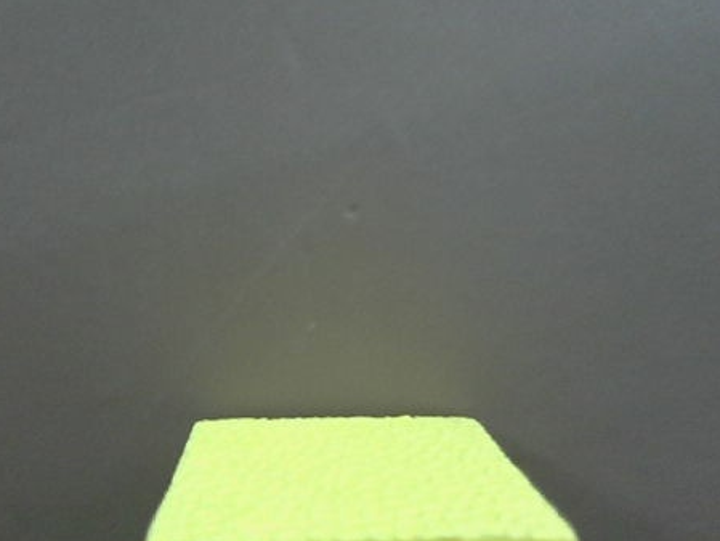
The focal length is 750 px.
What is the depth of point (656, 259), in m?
0.16
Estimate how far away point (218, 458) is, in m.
0.14
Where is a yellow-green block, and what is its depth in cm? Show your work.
Pixel: (283, 508)
Edges: (159, 507), (552, 507)
Size in pixels = 552 − 159 = 393 px
Actual size ≈ 6.2 cm
Distance from the camera = focal length × actual size ÷ size in pixels = 750 × 6.2 ÷ 393 = 11.8 cm
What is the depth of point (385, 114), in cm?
16.5
